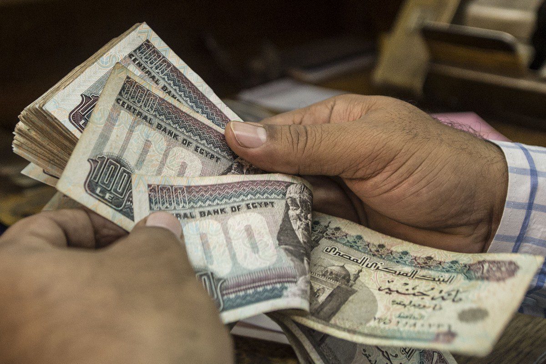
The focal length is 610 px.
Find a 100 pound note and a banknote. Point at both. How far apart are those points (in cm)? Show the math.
100 pound note: at (139, 146), depth: about 32.8 cm
Banknote: at (409, 289), depth: about 30.9 cm
Gap across the image: about 15.8 cm
Depth gap = 32.8 - 30.9 = 1.9 cm
Distance = sqrt(gap across the image^2 + depth gap^2) = sqrt(15.8^2 + 1.9^2) = 15.9 cm
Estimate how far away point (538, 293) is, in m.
0.356
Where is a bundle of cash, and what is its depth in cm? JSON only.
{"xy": [85, 88], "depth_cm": 32.6}
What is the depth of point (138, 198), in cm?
30.7
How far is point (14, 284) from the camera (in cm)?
23.7
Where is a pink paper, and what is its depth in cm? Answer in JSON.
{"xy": [470, 124], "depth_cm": 52.5}
